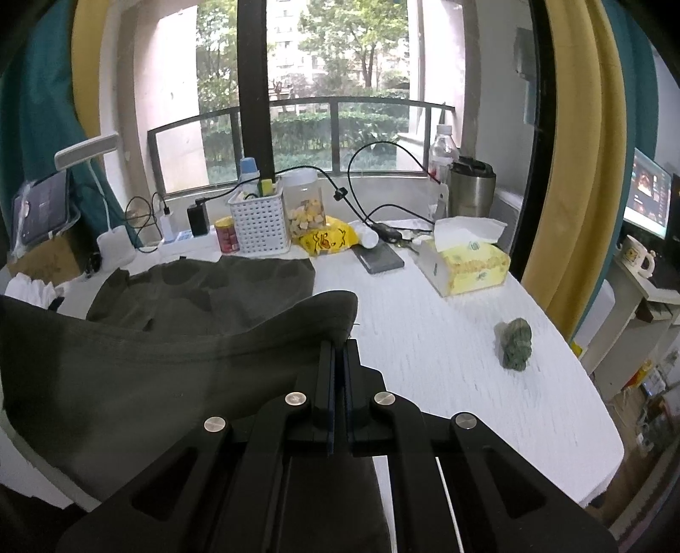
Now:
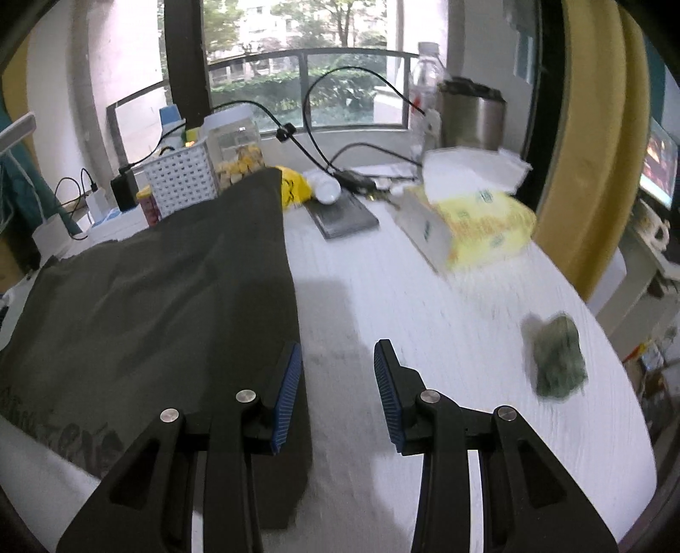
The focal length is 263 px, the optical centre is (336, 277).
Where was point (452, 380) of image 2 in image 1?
[448, 353]
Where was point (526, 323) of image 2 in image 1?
[498, 326]
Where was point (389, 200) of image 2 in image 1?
[411, 248]
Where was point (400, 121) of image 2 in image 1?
[420, 168]
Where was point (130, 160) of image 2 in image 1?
[166, 183]
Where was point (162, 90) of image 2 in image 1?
[199, 125]
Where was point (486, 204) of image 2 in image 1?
[473, 251]
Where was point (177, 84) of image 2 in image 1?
[248, 137]
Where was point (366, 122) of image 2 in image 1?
[389, 167]
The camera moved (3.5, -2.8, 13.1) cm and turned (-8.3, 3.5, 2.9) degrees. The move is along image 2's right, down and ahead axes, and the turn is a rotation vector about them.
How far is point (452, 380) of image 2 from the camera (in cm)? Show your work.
Match in image 1: (448, 353)
Lens distortion: too large to triangulate
Estimated depth ≈ 15.1 cm
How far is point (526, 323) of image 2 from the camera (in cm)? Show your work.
Match in image 1: (498, 326)
Lens distortion: too large to triangulate
Estimated depth ≈ 17.3 cm
